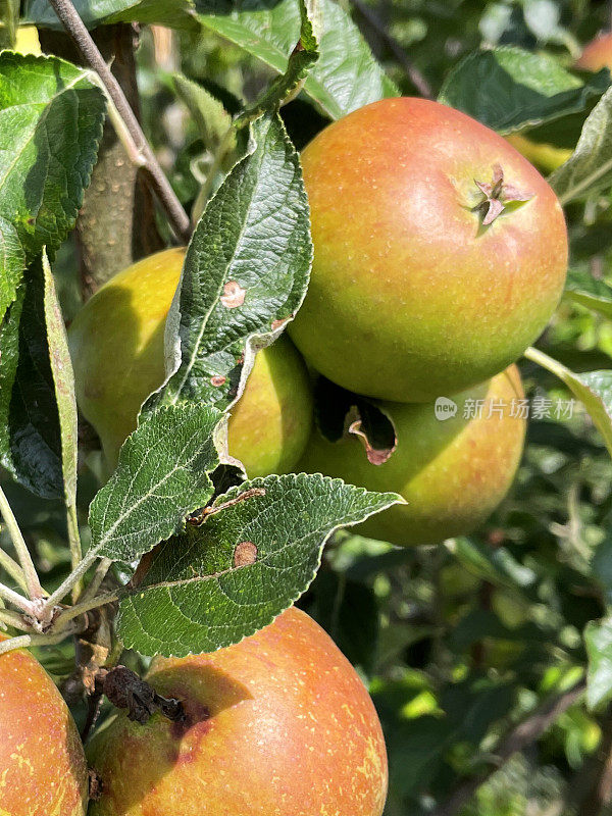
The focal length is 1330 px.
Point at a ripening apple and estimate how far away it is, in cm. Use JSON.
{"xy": [424, 251], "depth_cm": 34.1}
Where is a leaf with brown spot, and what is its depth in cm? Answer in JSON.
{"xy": [246, 571], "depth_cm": 29.1}
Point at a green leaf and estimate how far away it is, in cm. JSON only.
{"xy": [240, 272], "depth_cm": 33.9}
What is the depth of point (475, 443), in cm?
40.2
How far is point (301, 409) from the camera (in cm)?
37.1
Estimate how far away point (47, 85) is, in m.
0.357
